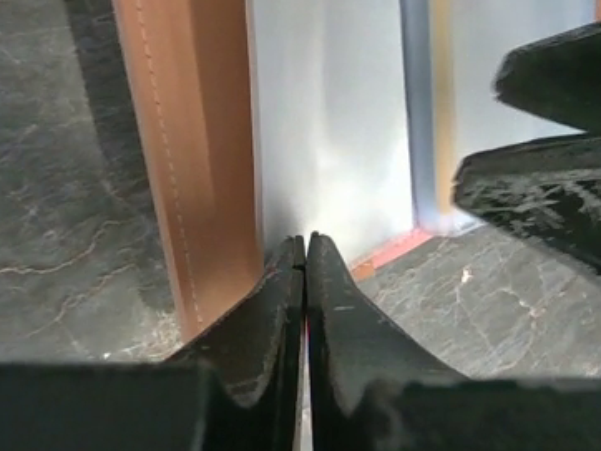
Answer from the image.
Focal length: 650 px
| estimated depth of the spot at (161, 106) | 13.3 cm |
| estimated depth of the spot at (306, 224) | 15.5 cm |
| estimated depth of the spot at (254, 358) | 8.2 cm |
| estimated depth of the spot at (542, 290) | 23.4 cm |
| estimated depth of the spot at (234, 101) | 14.0 cm |
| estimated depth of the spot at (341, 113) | 15.2 cm |
